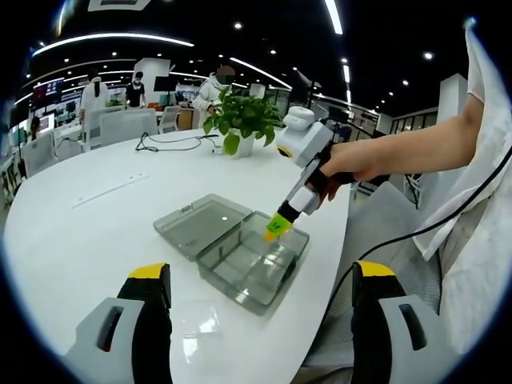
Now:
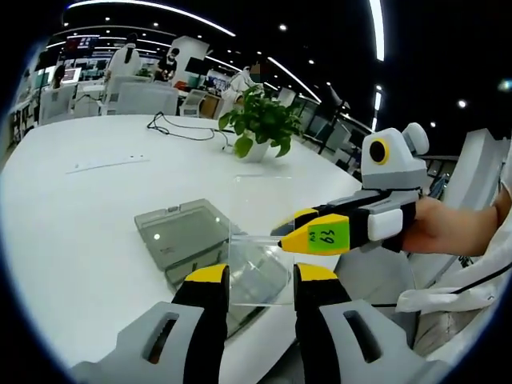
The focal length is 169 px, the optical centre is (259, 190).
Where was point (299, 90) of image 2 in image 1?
[268, 81]
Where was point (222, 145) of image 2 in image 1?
[211, 148]
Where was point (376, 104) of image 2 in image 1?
[346, 76]
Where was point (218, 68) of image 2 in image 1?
[184, 81]
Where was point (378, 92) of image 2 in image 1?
[344, 65]
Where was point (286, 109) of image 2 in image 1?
[262, 100]
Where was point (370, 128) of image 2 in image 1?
[345, 101]
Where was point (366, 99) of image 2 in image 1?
[336, 74]
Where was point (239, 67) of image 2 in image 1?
[205, 75]
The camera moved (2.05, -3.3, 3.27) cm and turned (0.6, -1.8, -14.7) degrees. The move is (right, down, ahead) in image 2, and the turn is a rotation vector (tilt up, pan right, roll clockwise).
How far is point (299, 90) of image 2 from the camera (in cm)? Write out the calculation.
In image 1: (268, 81)
Lens distortion: too large to triangulate
Depth ≈ 483.2 cm
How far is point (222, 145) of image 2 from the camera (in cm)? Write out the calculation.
In image 1: (211, 148)
Lens distortion: small
Without the rotation = (211, 148) rotated by (-0.6, 1.8, 14.7) degrees = (229, 140)
Shift in x = 229 - 222 = 7 px, too small to triangulate
Depth ≈ 77.5 cm
